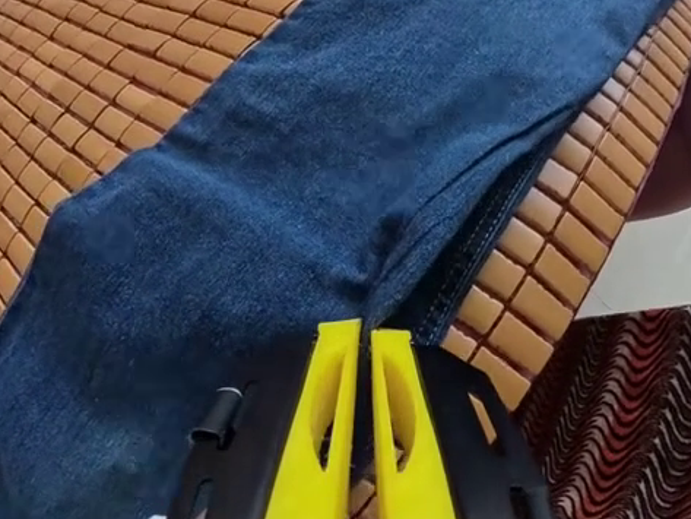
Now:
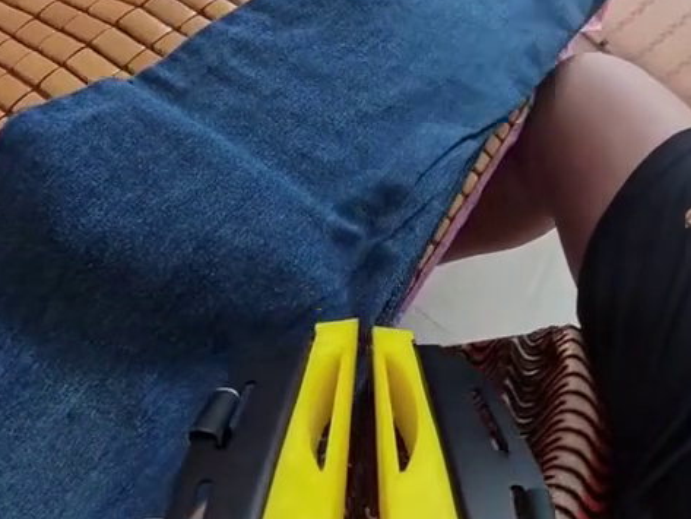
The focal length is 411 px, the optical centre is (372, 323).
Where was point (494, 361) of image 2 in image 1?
[666, 331]
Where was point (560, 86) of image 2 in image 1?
out of view
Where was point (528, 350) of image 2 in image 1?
out of view
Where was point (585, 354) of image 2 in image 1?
out of view
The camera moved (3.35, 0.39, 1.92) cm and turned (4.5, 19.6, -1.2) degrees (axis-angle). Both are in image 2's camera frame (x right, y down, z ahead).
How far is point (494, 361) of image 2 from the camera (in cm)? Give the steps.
Same point in image 1: (666, 331)
Lens distortion: too large to triangulate
Estimated depth ≈ 36.3 cm
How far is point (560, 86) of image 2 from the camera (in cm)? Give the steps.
Same point in image 1: out of view, so can't triangulate
Estimated depth ≈ 30.7 cm
